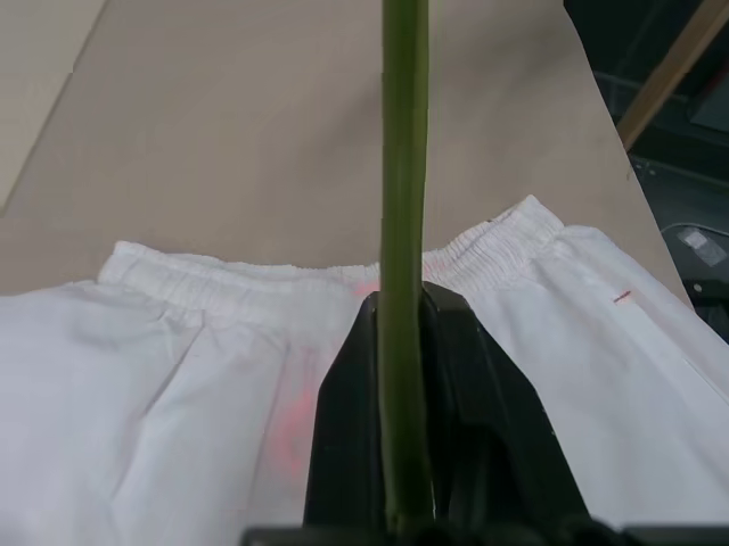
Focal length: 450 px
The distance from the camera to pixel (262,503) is 0.178 metres.
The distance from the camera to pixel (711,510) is 0.186 metres.
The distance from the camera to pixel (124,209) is 0.263 metres.
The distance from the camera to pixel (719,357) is 0.200 metres.
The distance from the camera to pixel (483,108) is 0.320 metres.
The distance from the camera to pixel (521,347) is 0.213 metres.
